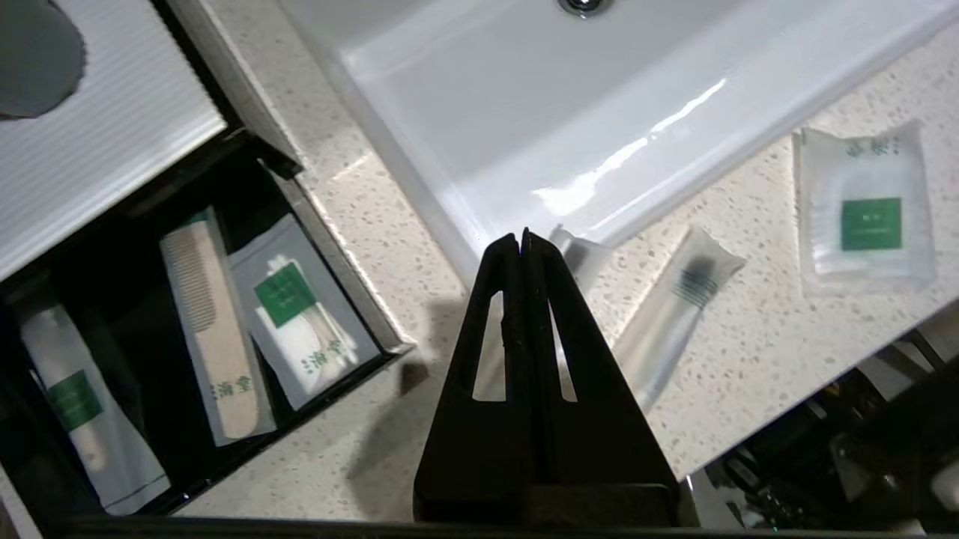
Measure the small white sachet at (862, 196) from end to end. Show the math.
Actual span ≈ 8.6 cm
Opposite edges: (859, 138), (869, 292)
Span in pixels = √((869 - 859)² + (292 - 138)²) = 154 px
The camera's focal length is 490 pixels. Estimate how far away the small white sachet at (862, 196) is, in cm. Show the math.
Distance from the camera = focal length × actual span / span in pixels = 490 × 8.6 / 154 = 27.4 cm
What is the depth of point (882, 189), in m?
0.27
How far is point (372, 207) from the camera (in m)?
0.31
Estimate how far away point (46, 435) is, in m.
0.28
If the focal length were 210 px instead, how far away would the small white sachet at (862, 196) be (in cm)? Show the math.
Distance from the camera = focal length × actual span / span in pixels = 210 × 8.6 / 154 = 11.7 cm
